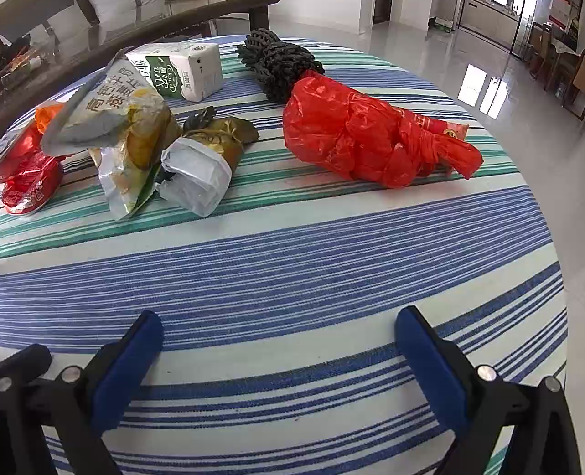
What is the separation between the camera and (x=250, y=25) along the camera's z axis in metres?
0.675

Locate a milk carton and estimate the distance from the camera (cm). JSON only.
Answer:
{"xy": [181, 68], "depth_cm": 19.2}

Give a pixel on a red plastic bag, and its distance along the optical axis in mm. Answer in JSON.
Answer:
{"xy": [372, 141], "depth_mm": 135}

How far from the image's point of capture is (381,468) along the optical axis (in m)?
0.076

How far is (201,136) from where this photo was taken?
0.139 m

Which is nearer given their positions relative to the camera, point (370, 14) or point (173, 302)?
point (173, 302)

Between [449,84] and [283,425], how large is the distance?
2084 millimetres

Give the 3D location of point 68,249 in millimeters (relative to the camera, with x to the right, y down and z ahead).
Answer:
(-133, 7, 128)

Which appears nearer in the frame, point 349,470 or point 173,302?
point 349,470

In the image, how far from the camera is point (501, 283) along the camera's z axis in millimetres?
123

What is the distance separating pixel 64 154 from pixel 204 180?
82mm

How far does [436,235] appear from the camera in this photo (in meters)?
0.140

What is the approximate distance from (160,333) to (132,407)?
0.119 ft

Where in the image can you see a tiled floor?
(504, 86)

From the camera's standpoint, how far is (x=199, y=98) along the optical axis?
21.5cm

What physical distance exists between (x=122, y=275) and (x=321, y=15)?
2660 mm

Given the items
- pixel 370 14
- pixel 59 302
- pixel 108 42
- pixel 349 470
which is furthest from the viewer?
pixel 370 14

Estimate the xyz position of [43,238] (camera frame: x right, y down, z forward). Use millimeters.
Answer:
(-165, 0, 132)

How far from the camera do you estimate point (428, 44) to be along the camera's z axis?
2081 millimetres

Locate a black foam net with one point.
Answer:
(277, 59)

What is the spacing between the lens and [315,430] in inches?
3.40
